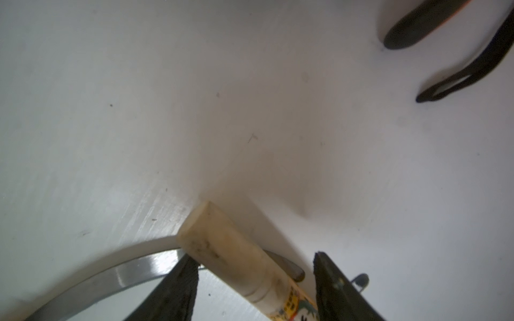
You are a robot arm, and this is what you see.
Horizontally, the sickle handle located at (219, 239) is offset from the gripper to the left.
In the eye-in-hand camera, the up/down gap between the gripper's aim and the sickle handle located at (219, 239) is 0.9 in up.
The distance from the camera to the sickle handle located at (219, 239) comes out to 3.1 in.
